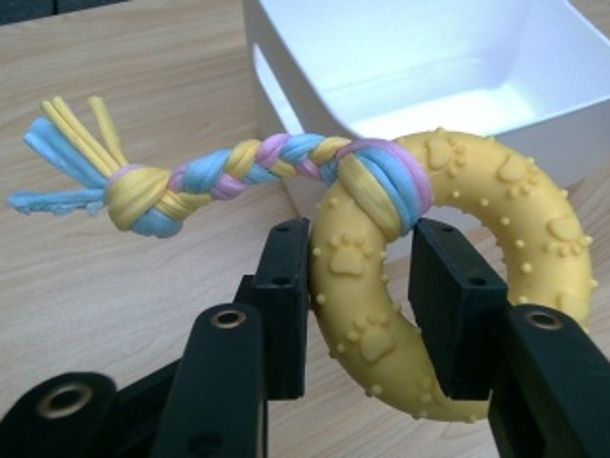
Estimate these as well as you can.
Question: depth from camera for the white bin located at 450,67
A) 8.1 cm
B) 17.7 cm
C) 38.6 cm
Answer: C) 38.6 cm

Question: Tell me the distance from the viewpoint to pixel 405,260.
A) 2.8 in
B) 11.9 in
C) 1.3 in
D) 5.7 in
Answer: B) 11.9 in

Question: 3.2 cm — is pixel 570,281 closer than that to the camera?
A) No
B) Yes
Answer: A) No

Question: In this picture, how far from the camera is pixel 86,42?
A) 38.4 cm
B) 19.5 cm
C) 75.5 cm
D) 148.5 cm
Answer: A) 38.4 cm

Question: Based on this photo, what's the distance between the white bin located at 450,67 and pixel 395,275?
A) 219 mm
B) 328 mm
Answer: A) 219 mm

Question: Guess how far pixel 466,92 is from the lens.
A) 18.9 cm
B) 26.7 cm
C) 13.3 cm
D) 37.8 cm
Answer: D) 37.8 cm

